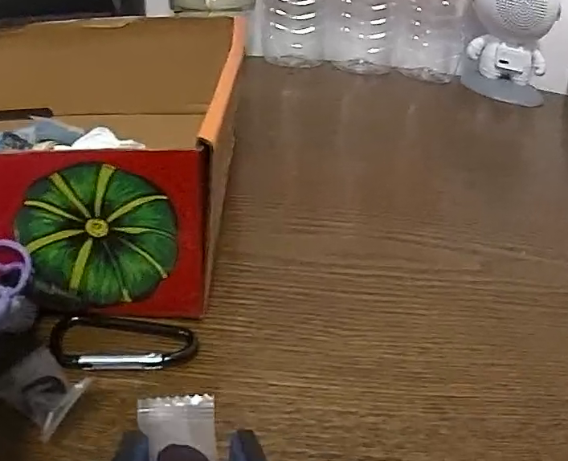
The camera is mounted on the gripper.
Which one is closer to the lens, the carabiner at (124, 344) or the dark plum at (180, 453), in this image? The dark plum, by the look of it.
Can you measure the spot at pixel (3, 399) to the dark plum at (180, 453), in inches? It's about 3.6 in.
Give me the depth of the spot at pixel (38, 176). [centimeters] The depth is 18.7 cm.
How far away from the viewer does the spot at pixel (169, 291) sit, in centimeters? Looks like 21.5 cm.
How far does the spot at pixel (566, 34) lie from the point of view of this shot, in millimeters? The spot at pixel (566, 34) sits about 559 mm away.
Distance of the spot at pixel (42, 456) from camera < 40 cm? Yes
